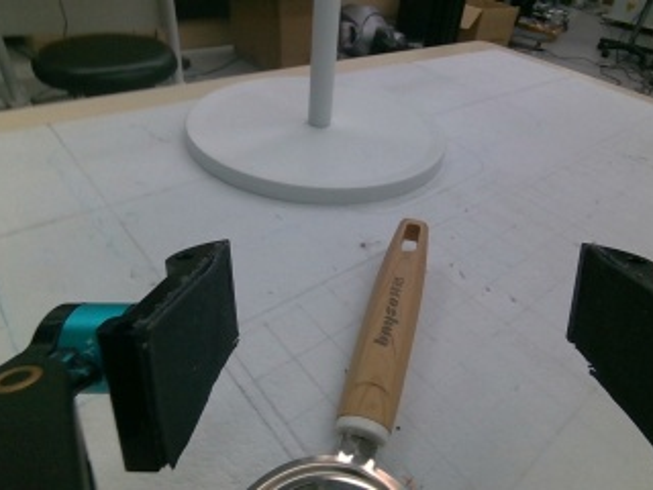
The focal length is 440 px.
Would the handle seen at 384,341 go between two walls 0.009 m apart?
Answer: Nope
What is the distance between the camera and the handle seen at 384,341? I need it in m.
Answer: Depth: 0.185 m.
